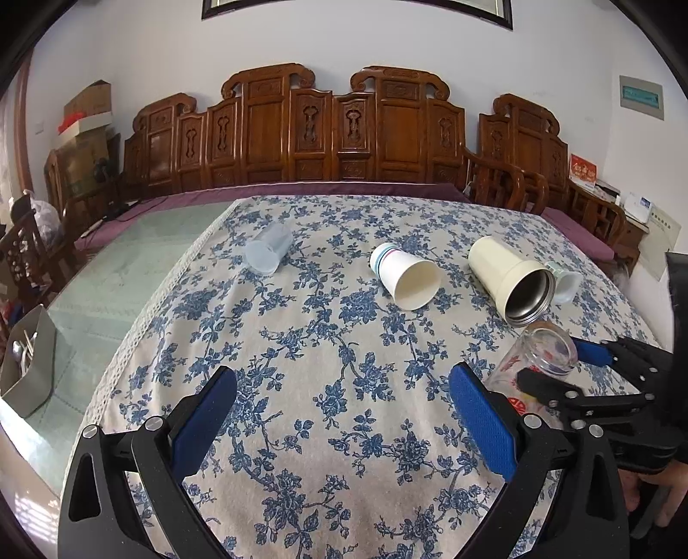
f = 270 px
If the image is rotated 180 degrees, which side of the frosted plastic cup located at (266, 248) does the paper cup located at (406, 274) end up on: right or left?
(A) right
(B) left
(B) left

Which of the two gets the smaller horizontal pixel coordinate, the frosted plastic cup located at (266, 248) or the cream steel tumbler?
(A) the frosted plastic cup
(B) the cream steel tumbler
(A) the frosted plastic cup

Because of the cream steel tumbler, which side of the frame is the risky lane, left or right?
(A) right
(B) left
(A) right

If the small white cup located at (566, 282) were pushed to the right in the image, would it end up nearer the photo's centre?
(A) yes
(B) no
(B) no

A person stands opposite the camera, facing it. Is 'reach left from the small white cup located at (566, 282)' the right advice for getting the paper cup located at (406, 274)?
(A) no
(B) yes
(A) no

